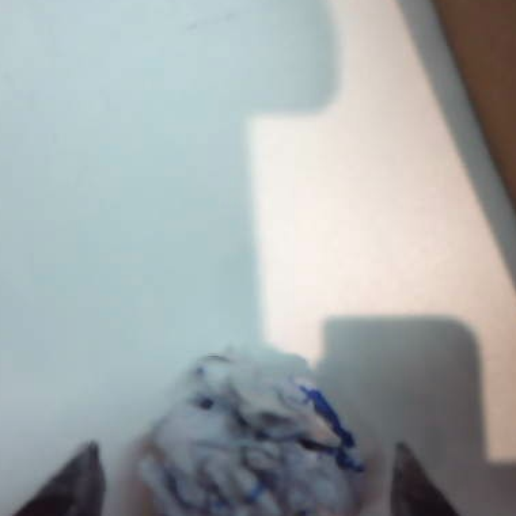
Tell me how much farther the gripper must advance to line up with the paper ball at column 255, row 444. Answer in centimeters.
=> About 1.6 cm
